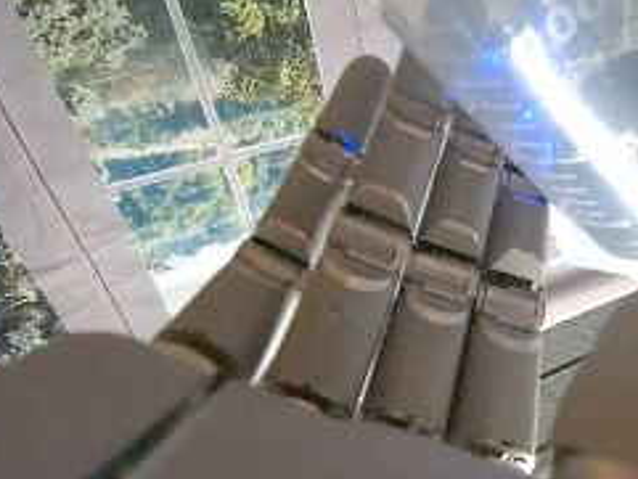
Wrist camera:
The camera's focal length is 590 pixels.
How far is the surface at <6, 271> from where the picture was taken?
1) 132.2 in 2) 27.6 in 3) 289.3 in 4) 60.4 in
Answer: 2) 27.6 in
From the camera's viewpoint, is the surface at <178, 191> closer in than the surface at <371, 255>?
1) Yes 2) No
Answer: 2) No
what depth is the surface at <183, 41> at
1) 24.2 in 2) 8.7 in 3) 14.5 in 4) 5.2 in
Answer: 1) 24.2 in
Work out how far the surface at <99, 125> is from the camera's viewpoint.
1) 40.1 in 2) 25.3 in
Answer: 2) 25.3 in
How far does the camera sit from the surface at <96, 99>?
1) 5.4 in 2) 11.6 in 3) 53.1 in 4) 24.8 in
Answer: 4) 24.8 in
